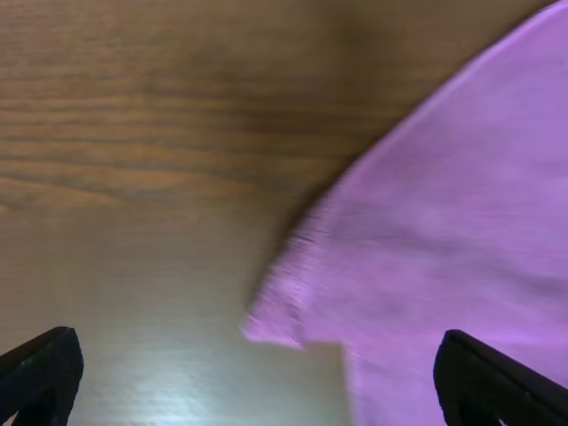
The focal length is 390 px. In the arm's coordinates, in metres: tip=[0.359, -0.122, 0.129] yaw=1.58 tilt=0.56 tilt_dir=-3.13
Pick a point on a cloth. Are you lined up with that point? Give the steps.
Cloth: at (463, 236)
Going straight down, the gripper lands at: (253, 292)
Offset right in the picture ~ 0.129 m
Offset up in the picture ~ 0.035 m
Picture right, in the arm's axes = (cos(yaw), sin(yaw)) = (cos(1.58), sin(1.58)) = (-0.009, 1.000)
Picture up, in the arm's axes = (-sin(yaw), cos(yaw)) = (-1.000, -0.009)
Move = offset right * picture right + offset up * picture up = 0.129 * (-0.009, 1.000) + 0.035 * (-1.000, -0.009) = (-0.036, 0.129) m
Target = tip + move = (0.359, -0.122) + (-0.036, 0.129) = (0.323, 0.007) m
Distance to move = sqrt((-0.036)**2 + 0.129**2) = 0.134 m
Lined up (within 0.02 m)? 0.134 >= 0.02, so no
